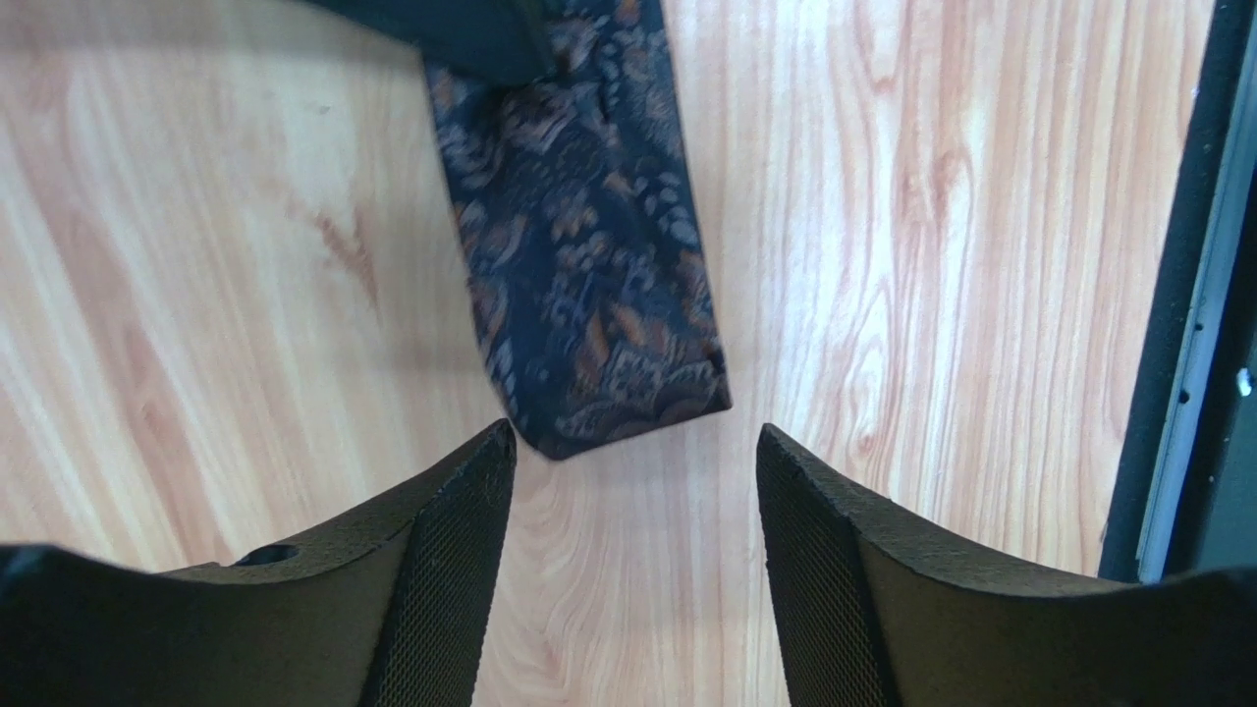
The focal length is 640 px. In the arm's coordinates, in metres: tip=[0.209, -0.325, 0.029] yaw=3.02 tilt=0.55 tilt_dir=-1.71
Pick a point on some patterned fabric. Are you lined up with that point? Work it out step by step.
Patterned fabric: at (561, 148)
Going straight down, the gripper lands at: (634, 403)
Gap right in the image ≈ -0.015 m
Gap up in the image ≈ 0.065 m
Image right, in the arm's axes = (cos(yaw), sin(yaw)) = (cos(3.02), sin(3.02)) = (-0.993, 0.121)
Image up, in the arm's axes = (-sin(yaw), cos(yaw)) = (-0.121, -0.993)
Move = gap right * image right + gap up * image up = -0.015 * (-0.993, 0.121) + 0.065 * (-0.121, -0.993) = (0.007, -0.066) m
New position = tip + move = (0.209, -0.325) + (0.007, -0.066) = (0.216, -0.391) m
Length of the move = sqrt(0.007^2 + (-0.066)^2) = 0.066 m
Lined up (within 0.02 m)? 0.066 >= 0.02, so no
